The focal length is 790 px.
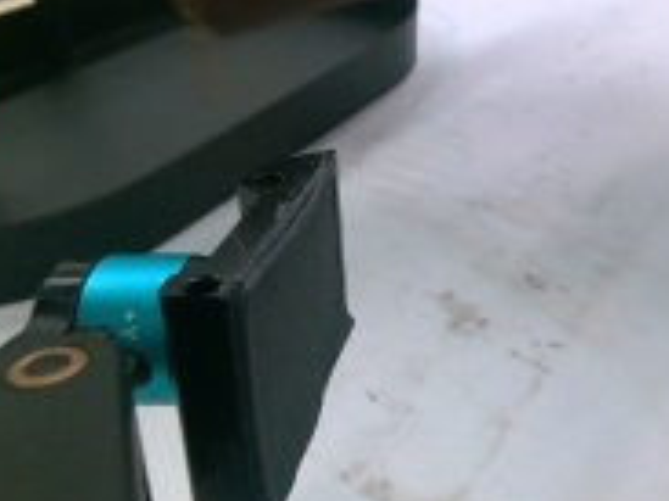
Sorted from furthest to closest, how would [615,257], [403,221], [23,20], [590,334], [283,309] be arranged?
[23,20]
[403,221]
[615,257]
[590,334]
[283,309]

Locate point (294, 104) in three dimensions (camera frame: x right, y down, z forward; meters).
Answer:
(-0.015, -0.059, 0.325)

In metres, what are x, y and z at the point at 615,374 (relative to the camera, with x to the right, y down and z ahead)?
(0.086, 0.038, 0.233)

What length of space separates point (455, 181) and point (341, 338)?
0.703 ft

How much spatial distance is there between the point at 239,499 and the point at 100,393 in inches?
0.86

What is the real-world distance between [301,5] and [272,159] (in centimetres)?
7.7

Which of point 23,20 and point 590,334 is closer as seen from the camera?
point 590,334

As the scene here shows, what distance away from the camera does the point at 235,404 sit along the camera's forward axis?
81mm

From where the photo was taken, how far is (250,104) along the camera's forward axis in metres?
0.377

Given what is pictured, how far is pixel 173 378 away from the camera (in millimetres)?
83

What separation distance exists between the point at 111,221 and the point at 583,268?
159 millimetres

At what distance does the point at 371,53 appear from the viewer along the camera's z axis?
36.0 centimetres

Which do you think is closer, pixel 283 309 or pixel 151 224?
pixel 283 309

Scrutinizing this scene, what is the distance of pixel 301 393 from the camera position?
0.094 m

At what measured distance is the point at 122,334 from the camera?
0.290ft

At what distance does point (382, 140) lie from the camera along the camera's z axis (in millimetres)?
349

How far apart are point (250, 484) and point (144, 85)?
1.102ft

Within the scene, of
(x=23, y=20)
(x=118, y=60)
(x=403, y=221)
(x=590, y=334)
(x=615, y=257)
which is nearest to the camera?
(x=590, y=334)

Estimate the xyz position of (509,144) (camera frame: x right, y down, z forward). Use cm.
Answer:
(7.8, -4.7, 34.1)

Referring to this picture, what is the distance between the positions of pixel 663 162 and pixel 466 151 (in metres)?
0.087

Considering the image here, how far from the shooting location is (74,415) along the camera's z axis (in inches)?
2.65

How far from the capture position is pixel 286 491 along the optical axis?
0.294 feet

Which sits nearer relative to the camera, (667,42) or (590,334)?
(590,334)
